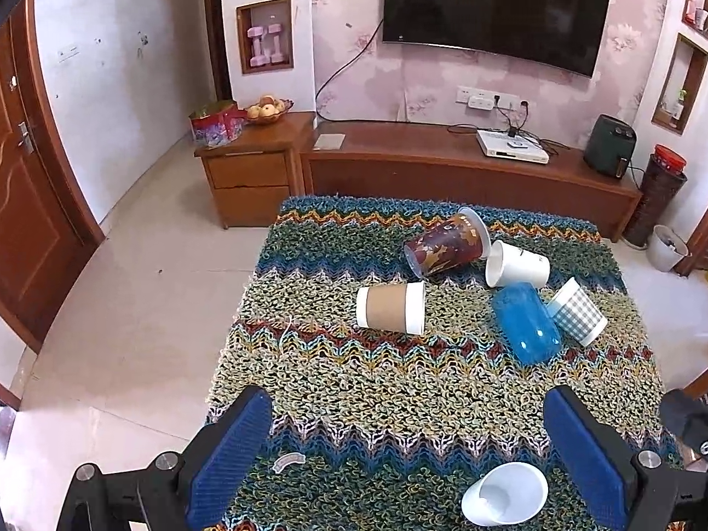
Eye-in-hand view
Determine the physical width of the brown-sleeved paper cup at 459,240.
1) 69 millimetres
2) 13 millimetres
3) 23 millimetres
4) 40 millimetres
1) 69 millimetres
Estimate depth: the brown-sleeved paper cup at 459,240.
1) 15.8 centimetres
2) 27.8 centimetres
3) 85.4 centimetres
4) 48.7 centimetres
4) 48.7 centimetres
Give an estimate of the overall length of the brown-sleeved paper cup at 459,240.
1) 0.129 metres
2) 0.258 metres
1) 0.129 metres
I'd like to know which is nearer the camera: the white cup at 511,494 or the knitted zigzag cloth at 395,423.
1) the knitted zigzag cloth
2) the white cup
2) the white cup
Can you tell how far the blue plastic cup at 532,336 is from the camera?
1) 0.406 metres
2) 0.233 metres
1) 0.406 metres
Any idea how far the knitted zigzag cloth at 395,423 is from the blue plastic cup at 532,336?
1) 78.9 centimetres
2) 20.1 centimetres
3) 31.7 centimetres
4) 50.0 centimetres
2) 20.1 centimetres
